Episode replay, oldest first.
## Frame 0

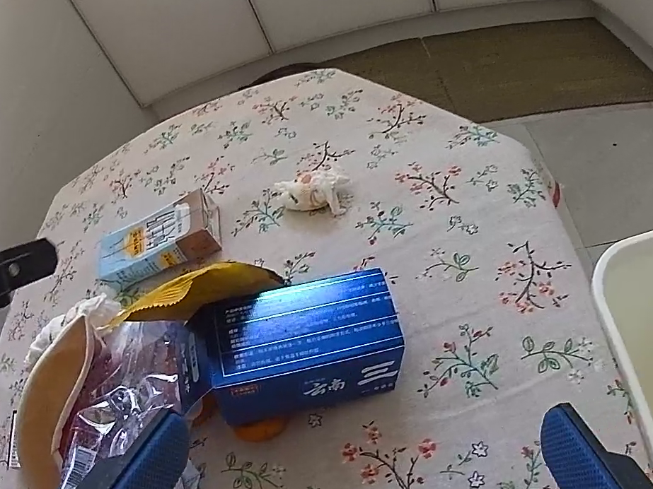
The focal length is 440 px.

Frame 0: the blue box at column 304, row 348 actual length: 0.13 m
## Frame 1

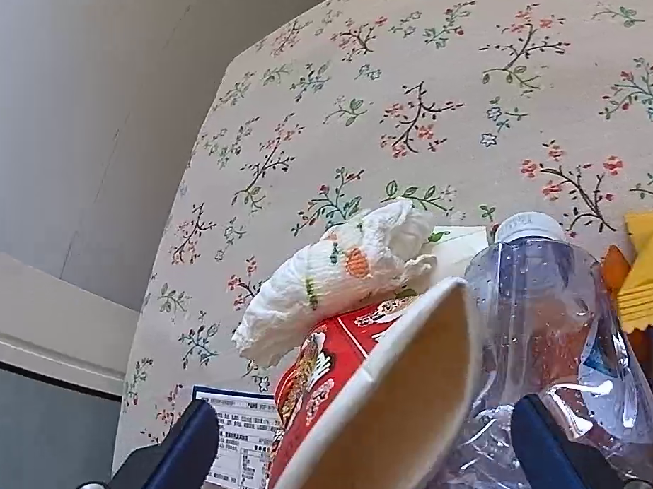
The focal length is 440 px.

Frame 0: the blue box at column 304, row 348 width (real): 0.07 m
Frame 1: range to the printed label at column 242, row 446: 0.22 m
